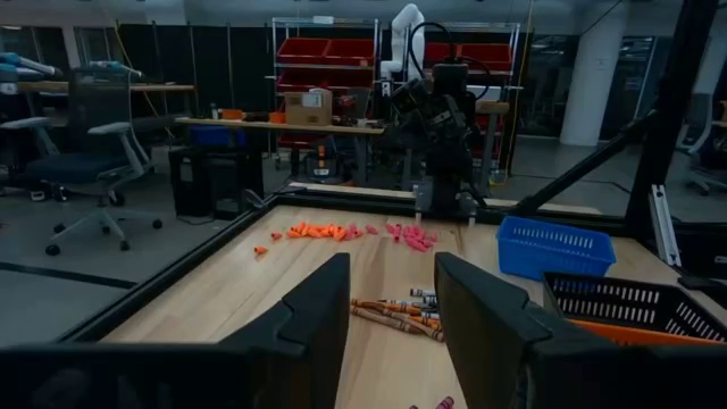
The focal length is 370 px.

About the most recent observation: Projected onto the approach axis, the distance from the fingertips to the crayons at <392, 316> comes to 27.1 centimeters.
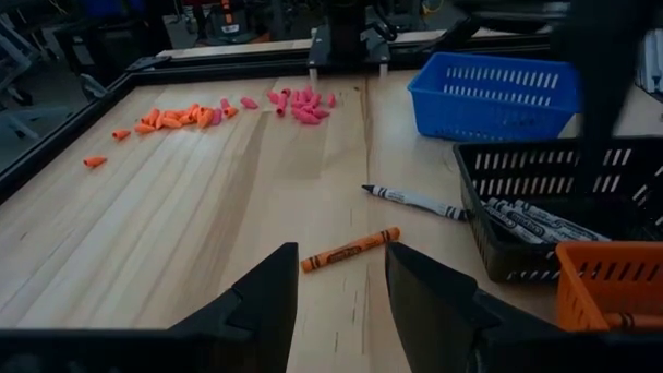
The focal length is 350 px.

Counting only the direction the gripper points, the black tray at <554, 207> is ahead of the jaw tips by 17.2 centimeters.
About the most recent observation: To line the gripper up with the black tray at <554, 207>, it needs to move 18.4 centimeters to the right.
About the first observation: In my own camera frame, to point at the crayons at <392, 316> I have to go down.
